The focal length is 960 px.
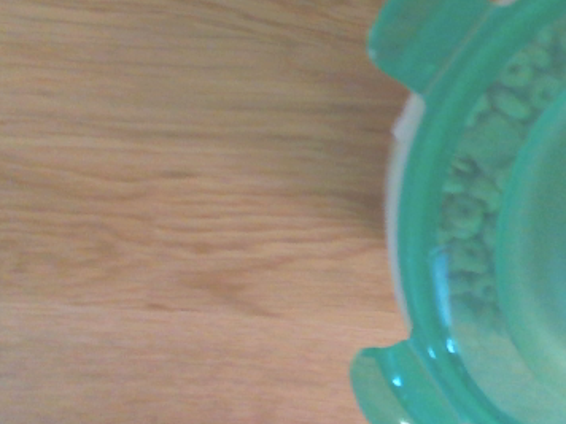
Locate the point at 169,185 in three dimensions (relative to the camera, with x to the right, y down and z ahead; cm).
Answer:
(-4.0, -1.0, 34.5)

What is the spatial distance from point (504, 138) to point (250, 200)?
12.8 centimetres

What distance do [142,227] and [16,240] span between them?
41 mm

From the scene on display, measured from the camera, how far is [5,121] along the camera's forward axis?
32.9 centimetres

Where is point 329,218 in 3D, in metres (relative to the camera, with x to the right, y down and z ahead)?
(0.017, 0.002, 0.360)

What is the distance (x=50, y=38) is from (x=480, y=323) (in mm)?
172

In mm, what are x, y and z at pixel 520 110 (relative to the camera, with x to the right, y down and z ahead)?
(61, -26, 243)

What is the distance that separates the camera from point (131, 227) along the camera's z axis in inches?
13.63

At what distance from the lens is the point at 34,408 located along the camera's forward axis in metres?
0.354

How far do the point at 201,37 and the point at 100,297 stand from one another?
0.098 meters

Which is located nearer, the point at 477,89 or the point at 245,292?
the point at 477,89

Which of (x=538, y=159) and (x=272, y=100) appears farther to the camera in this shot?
(x=272, y=100)

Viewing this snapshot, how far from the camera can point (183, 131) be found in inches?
13.46

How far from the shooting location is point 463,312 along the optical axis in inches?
9.99

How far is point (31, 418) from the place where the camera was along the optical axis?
0.355 m

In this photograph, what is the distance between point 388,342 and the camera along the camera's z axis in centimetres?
37.6

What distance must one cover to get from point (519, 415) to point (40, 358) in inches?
6.79

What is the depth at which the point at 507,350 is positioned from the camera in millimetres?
254

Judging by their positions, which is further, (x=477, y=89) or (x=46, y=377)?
(x=46, y=377)

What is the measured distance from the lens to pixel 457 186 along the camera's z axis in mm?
250

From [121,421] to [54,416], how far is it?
0.076 ft
